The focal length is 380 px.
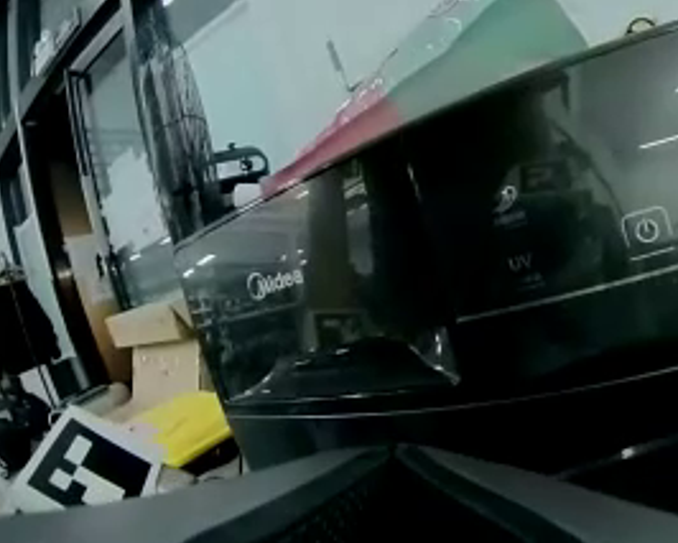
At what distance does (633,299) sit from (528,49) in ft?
0.40

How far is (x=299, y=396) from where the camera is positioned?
0.767 ft

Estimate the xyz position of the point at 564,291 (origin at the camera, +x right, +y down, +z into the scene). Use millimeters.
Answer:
(90, 9, 138)

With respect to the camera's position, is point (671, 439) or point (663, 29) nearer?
point (663, 29)

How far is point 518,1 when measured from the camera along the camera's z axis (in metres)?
0.13

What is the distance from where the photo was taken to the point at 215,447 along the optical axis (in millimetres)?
725

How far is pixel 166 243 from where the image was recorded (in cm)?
191.6

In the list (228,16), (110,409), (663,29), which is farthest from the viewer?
(228,16)

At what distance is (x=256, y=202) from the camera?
0.732 ft

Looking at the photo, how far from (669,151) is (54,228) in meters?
3.38

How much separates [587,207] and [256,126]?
155.4 centimetres

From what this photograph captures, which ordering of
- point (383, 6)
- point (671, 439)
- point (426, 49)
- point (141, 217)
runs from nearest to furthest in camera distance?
point (671, 439)
point (426, 49)
point (383, 6)
point (141, 217)

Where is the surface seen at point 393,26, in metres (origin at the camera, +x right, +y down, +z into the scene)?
(0.123, -0.620, 0.867)

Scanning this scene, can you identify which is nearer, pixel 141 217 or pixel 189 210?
pixel 189 210

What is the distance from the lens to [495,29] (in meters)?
0.15

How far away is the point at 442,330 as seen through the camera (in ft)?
0.56

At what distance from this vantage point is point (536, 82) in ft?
0.43

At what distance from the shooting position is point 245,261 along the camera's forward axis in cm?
23.7

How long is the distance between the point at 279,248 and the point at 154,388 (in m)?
1.36

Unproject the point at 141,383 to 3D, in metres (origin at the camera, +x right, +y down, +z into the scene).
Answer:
(-0.758, 0.424, 1.399)

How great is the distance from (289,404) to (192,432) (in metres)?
0.61

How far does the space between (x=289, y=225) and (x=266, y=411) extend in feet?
0.43

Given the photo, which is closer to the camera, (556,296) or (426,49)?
(556,296)
